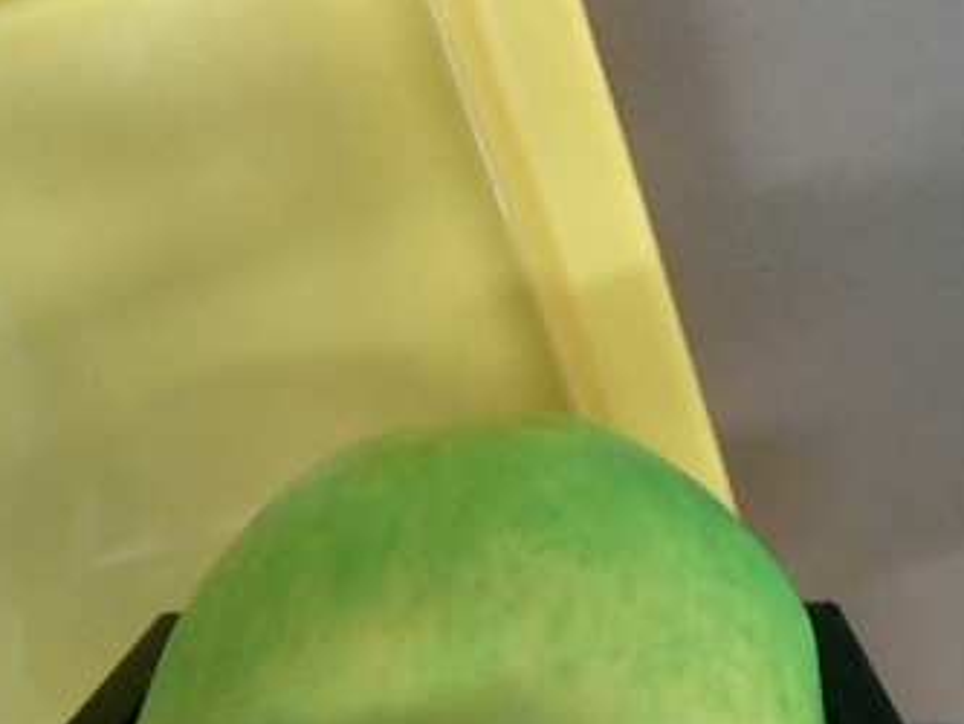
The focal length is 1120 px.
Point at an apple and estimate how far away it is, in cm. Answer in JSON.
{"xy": [493, 676], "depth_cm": 9.9}
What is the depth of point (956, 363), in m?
0.206
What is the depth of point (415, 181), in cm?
18.7
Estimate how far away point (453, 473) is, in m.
0.120
